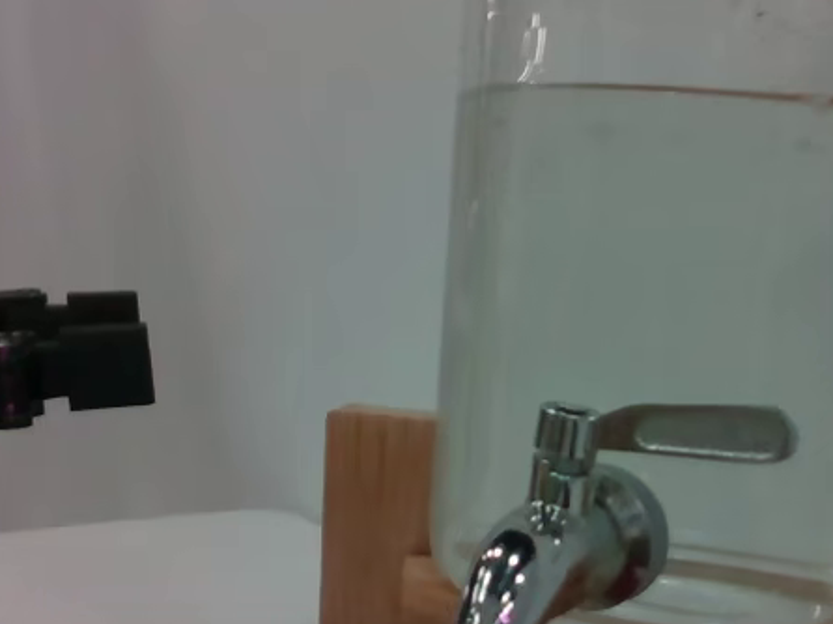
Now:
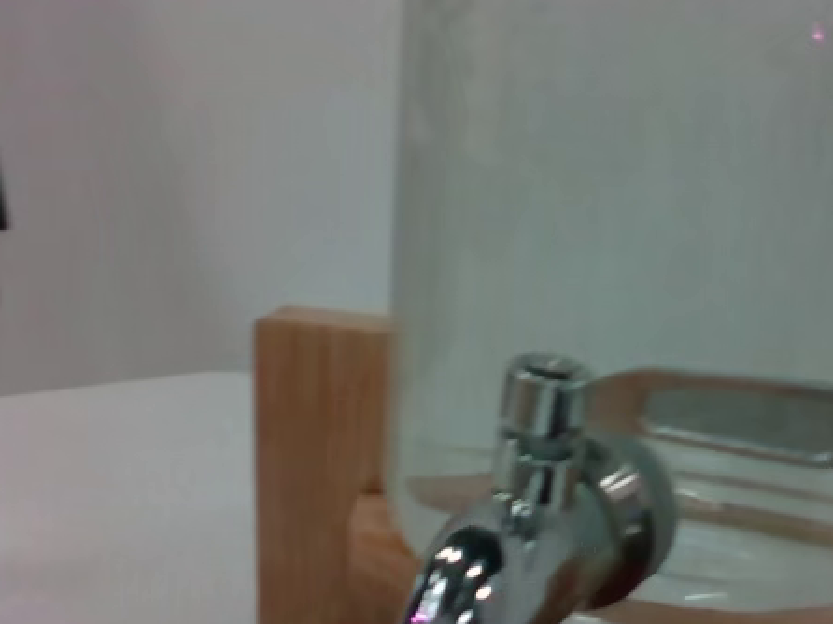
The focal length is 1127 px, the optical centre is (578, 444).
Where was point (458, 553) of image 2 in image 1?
[499, 551]
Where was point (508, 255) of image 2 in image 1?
[536, 340]
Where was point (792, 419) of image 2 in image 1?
[744, 430]
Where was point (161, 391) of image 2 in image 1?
[205, 525]
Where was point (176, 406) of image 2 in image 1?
[219, 537]
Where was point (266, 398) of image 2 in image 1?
[335, 475]
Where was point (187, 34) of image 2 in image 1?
[242, 214]
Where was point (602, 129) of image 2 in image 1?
[606, 245]
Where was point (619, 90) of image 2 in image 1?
[618, 217]
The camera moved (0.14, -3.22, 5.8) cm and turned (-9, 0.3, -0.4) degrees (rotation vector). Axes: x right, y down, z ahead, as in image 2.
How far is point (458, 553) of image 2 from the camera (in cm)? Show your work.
Same point in image 1: (499, 551)
Lens distortion: small
With the camera's turn undone = (499, 551) rotated by (9, -0.3, 0.4) degrees = (493, 373)
Parallax in y = 373 − 553 = -180 px
Pixels from centre = 373 − 444 = -71 px
Depth = (focal length × move down − pixels from centre × move ahead) / parallax = (1127 × (-3.22) − (-71) × 5.8) / (-180) = (-3628.94 − (-411.8)) / (-180) = -3217.14 / (-180) = 17.9 cm
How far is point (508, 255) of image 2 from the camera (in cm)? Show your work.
Same point in image 1: (536, 340)
Lens distortion: small
With the camera's turn undone = (536, 340) rotated by (9, -0.3, 0.4) degrees = (530, 157)
Parallax in y = 157 − 255 = -98 px
Pixels from centre = 157 − 444 = -287 px
Depth = (focal length × move down − pixels from centre × move ahead) / parallax = (1127 × (-3.22) − (-287) × 5.8) / (-98) = (-3628.94 − (-1664.6)) / (-98) = -1964.34 / (-98) = 20.0 cm
